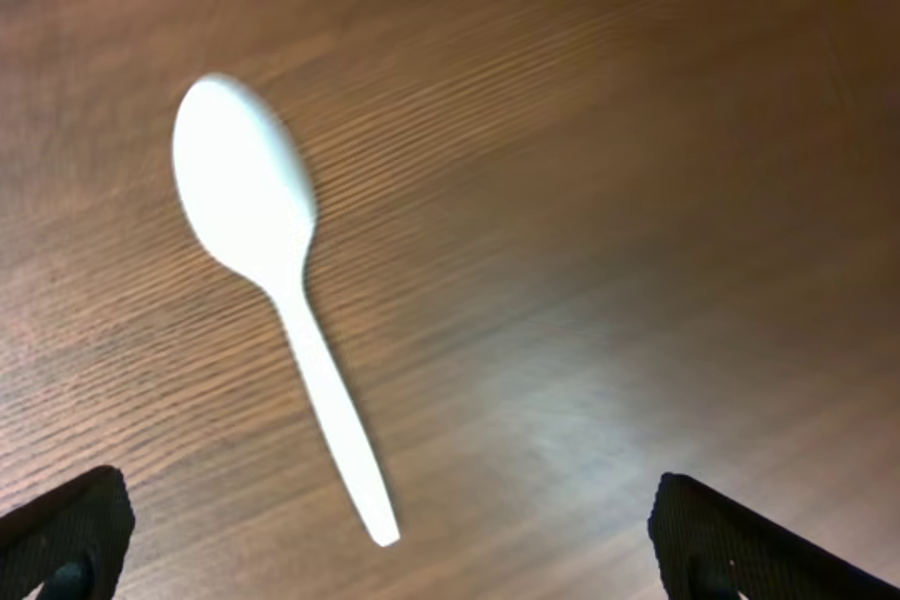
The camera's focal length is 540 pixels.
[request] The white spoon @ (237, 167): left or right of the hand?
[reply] left
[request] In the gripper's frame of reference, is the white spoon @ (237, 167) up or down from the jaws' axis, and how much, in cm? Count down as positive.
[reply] -3.8
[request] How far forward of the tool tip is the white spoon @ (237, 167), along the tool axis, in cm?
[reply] 9.8
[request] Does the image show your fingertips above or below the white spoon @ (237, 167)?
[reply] below
